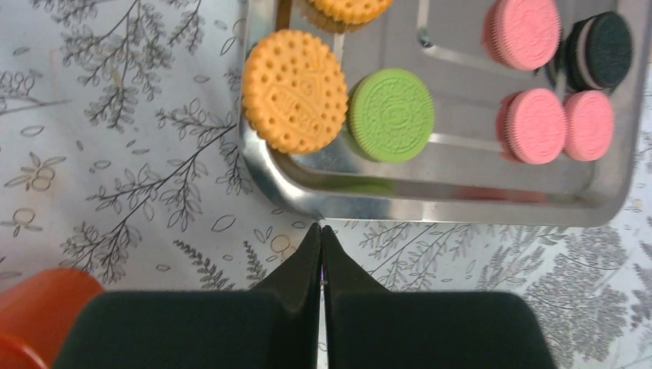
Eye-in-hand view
Input: fingertips to the pink cookie located at (590, 111) under 14 cm? Reply YES or NO.
Output: NO
Input: left or right to line up w/ the tray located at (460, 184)?
Output: That's right.
Input: How far ahead of the fingertips is the orange cookie located at (295, 96), measured along the gripper's pointing direction?
Output: About 3.2 cm, forward only.
Input: Lateral shift needed to align the end effector with the orange cookie located at (295, 96)?
Output: It comes to 1.1 cm left.
Input: how far is the tray in front of gripper along the direction its pointing
Output: Around 4.2 cm to go.
